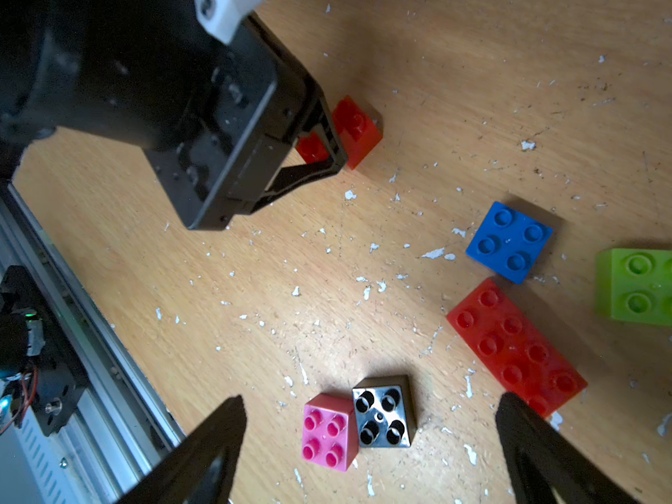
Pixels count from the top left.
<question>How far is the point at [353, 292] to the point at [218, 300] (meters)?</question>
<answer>0.125m</answer>
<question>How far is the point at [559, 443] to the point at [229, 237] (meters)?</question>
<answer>0.246m</answer>
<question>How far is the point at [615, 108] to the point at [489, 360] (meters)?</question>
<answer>0.147m</answer>
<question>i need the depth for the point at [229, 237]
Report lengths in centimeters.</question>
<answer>25.5cm</answer>
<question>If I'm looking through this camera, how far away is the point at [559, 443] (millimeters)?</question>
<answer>66mm</answer>
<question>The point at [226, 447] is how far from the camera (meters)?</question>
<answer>0.092m</answer>
